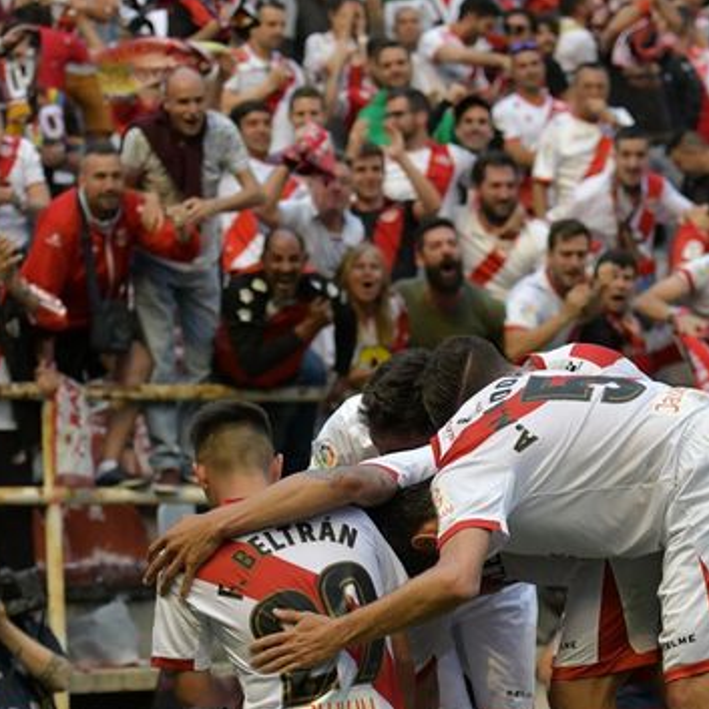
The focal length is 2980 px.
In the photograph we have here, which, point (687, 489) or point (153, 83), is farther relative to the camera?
point (153, 83)

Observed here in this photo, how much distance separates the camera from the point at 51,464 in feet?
45.5

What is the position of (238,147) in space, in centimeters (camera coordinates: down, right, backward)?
(-105, -59, -1513)

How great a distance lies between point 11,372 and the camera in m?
14.1

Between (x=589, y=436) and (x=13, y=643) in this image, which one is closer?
(x=589, y=436)

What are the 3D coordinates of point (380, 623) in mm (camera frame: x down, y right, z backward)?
(684, 66, -7565)

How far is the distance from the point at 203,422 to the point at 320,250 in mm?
7523

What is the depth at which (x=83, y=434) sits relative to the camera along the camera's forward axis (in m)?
14.0

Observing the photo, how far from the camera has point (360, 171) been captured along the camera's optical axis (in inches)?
641

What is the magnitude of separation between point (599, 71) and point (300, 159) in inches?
119

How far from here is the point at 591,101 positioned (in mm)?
17775

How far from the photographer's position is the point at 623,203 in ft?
56.2

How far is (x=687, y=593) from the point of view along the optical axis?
798 centimetres

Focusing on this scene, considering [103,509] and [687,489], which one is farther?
[103,509]

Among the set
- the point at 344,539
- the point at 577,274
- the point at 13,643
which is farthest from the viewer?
the point at 577,274

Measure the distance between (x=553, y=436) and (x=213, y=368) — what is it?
701 centimetres

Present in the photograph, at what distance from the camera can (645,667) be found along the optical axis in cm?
867

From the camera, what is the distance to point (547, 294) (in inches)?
593

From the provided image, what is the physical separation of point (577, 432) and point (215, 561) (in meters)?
1.02

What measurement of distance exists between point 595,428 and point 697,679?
2.39 ft

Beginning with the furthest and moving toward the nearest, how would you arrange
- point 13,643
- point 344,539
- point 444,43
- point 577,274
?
point 444,43 > point 577,274 > point 13,643 > point 344,539

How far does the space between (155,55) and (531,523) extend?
900 centimetres

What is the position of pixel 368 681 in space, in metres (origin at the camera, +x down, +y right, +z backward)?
(0.87, 0.04, -7.89)
